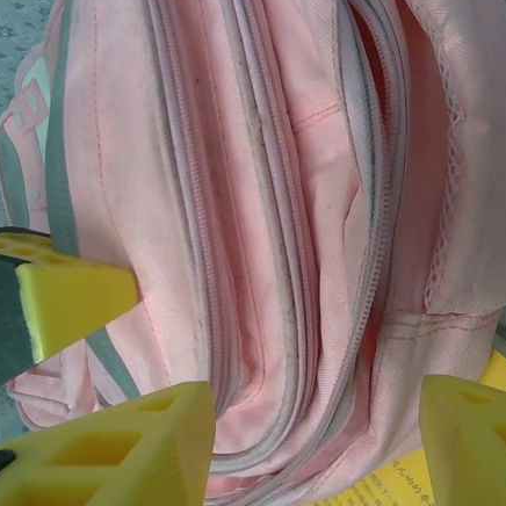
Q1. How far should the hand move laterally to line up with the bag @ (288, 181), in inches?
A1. Left 0.3 inches

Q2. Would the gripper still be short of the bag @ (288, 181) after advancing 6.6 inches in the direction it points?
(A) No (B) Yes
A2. (A)

